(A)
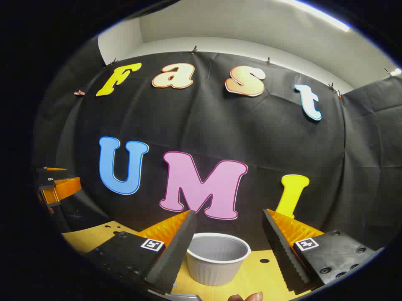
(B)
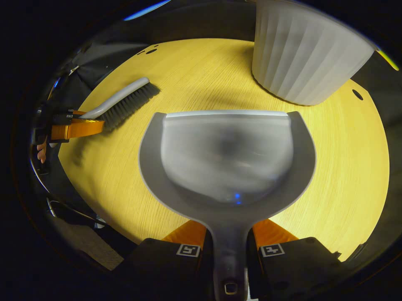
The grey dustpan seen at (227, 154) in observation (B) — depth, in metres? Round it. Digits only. 0.17
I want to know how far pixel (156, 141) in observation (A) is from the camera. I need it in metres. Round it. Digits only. 0.62
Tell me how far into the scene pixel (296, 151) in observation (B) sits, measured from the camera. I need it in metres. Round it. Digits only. 0.14
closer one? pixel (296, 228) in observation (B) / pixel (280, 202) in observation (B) pixel (280, 202) in observation (B)
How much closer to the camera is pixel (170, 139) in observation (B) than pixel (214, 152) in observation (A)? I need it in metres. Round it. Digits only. 0.39
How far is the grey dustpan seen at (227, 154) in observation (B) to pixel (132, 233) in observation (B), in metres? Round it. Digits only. 0.25
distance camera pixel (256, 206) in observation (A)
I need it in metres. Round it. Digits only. 0.53
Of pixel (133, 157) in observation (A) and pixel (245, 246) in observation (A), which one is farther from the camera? pixel (133, 157) in observation (A)
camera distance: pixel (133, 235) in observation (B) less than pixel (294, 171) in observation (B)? nope
